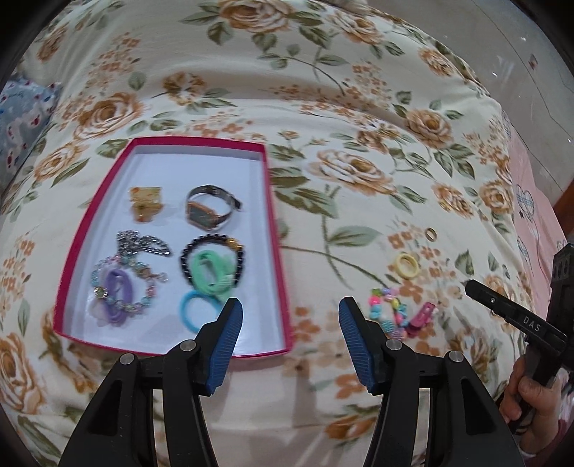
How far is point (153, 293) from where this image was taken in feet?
0.560

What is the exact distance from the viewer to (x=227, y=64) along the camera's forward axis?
1.136 ft

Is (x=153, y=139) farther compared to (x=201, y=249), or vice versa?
(x=153, y=139)

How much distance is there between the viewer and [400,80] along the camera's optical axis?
0.434 meters

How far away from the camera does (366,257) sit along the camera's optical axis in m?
0.258

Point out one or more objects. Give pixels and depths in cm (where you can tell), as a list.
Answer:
- amber hair clip (145, 203): 20.0 cm
- watch (210, 208)
- black bead bracelet (187, 252)
- colourful bead bracelet (389, 313)
- purple hair tie (117, 295)
- red tray (251, 209): 26.2 cm

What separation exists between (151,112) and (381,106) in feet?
1.832

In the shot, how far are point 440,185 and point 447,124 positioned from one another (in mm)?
279

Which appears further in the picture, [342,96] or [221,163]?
[342,96]

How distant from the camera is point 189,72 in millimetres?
328

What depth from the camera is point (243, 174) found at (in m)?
0.296

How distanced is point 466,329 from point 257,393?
27.1 cm

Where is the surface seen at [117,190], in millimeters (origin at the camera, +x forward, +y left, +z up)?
(217, 226, 72)

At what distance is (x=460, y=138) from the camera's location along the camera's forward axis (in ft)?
1.621

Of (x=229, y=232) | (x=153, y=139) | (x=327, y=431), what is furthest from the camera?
(x=153, y=139)

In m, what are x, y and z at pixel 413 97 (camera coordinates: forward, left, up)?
(0.466, -0.361, 0.438)

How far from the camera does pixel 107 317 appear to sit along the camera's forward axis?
0.433 ft

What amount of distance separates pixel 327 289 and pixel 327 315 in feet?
0.095
